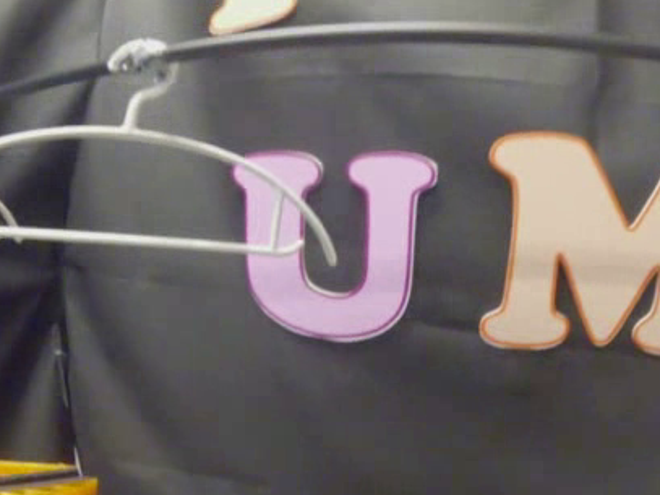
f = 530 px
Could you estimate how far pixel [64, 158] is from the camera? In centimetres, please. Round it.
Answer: 87 cm or so.
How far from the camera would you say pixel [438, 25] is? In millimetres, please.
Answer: Depth: 338 mm.
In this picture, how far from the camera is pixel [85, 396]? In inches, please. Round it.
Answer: It's 34 in away.
